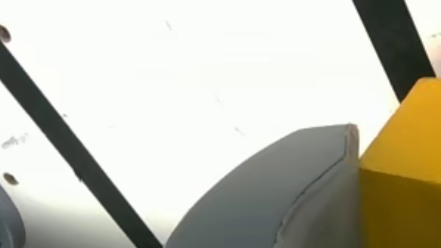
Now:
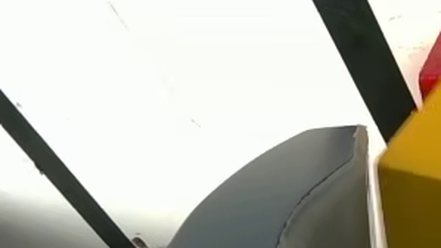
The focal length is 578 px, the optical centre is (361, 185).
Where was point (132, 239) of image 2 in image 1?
[164, 244]
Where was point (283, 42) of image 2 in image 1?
[331, 56]
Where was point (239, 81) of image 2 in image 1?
[285, 93]
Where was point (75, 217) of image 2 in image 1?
[110, 223]
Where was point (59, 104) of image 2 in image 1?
[106, 113]
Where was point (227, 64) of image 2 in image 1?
[275, 76]
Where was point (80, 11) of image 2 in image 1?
[136, 26]
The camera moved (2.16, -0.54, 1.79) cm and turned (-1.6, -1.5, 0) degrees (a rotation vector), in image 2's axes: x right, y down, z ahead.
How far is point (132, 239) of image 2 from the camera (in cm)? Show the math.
Match in image 1: (164, 244)
Lens distortion: small
Corrected for the turn = (164, 244) rotated by (1.6, 1.5, 0) degrees = (181, 227)
Disparity in x = 181 - 132 = 49 px
Pixels from centre = 181 - 361 = -180 px
Depth = (focal length · move right - pixels from centre · move ahead) / disparity = (578 · 2.16 - (-180) · 1.79) / 49 = (1248.48 - (-322.2)) / 49 = 1570.68 / 49 = 32.1 cm
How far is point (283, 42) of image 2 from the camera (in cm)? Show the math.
Match in image 1: (331, 56)
Lens distortion: small
Corrected for the turn = (331, 56) rotated by (1.6, 1.5, 0) degrees = (346, 39)
Disparity in x = 346 - 283 = 63 px
Pixels from centre = 346 - 361 = -15 px
Depth = (focal length · move right - pixels from centre · move ahead) / disparity = (578 · 2.16 - (-15) · 1.79) / 63 = (1248.48 - (-26.85)) / 63 = 1275.33 / 63 = 20.2 cm
